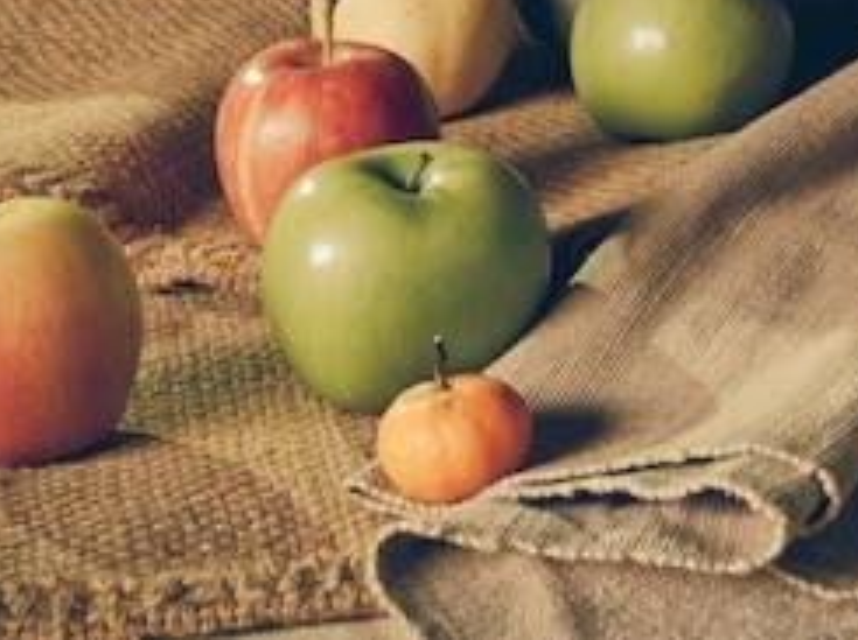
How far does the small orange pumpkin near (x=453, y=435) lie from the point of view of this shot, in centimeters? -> 79.6 cm
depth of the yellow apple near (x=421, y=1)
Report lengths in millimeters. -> 1025 mm
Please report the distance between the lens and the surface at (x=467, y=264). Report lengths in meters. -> 0.849 m
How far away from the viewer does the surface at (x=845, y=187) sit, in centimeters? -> 93.4 cm
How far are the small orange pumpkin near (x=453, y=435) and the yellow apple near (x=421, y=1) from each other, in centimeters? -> 25.2 cm
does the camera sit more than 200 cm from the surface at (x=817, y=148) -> No
